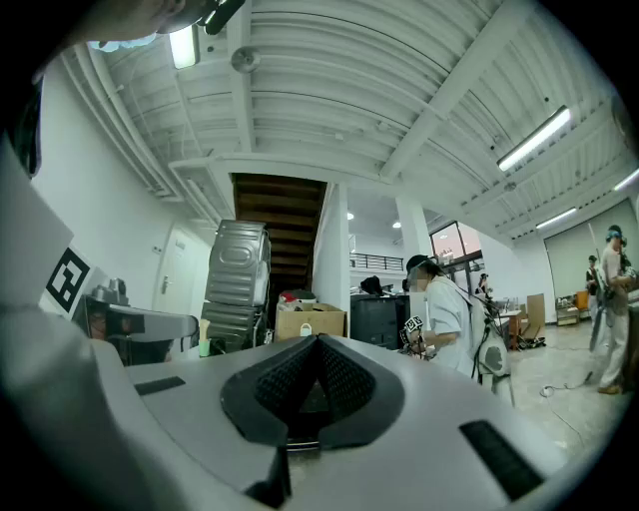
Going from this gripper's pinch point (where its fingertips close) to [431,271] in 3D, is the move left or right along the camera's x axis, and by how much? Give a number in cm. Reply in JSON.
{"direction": "right", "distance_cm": 68.4}

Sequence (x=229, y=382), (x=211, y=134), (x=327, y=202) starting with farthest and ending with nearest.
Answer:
(x=327, y=202)
(x=211, y=134)
(x=229, y=382)

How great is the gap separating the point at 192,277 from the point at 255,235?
251.6cm

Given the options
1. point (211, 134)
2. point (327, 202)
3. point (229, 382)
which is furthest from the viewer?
point (327, 202)

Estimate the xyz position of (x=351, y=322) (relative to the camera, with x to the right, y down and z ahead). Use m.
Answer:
(0.325, 0.664, 1.464)

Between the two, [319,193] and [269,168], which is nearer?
[269,168]

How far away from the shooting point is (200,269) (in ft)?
9.69

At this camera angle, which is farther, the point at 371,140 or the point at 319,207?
the point at 319,207

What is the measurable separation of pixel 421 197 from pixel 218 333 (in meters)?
2.92

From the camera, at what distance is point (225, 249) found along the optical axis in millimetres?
1308

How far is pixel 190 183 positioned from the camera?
1.48 metres

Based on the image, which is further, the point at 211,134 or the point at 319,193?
the point at 319,193

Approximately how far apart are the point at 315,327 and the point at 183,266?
292.8 centimetres

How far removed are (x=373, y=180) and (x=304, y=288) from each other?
2434 mm

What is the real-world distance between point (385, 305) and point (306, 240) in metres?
1.54

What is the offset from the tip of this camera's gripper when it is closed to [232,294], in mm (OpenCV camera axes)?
(-783, 276, 1117)

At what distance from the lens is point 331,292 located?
168.2 cm

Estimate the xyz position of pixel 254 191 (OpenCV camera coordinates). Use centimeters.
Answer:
(-92.3, -93.8, 190.8)

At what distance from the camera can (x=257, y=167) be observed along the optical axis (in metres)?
1.49

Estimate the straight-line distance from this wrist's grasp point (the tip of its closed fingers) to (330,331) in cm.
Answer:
110.5

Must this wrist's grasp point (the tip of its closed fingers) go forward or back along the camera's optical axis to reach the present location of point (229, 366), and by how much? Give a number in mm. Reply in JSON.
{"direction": "back", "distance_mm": 47}

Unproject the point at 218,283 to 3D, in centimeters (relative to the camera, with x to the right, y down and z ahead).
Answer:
(-93.1, 23.5, 121.7)

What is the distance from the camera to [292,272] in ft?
9.77

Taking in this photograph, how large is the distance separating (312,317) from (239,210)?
1890mm

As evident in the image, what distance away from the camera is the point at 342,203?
5.593ft

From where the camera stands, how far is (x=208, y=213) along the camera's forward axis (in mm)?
2182

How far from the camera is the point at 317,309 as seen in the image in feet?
4.90
